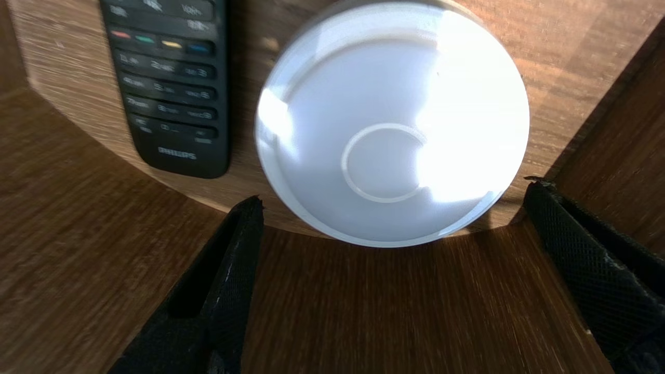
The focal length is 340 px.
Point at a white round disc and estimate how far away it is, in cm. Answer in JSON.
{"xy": [390, 119], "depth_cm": 9.2}
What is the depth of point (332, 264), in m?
0.184
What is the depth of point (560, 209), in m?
0.084
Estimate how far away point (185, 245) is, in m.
0.168
